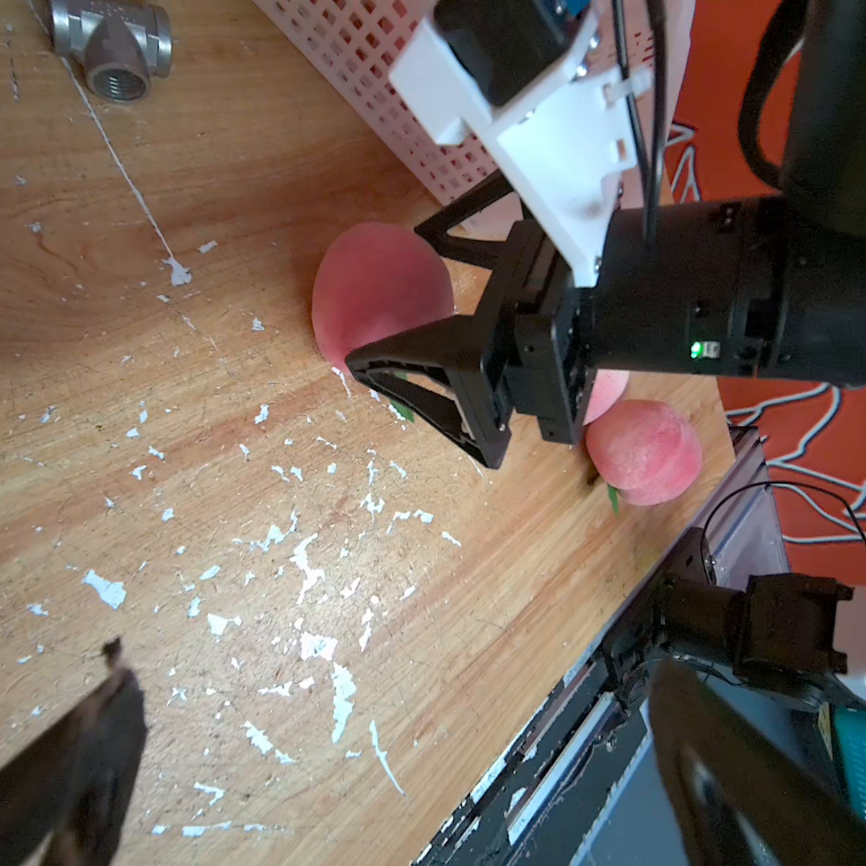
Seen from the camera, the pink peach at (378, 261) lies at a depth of 9.2 inches.
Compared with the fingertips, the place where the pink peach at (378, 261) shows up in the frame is higher.
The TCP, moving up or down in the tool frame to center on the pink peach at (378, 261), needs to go 1.8 inches up.
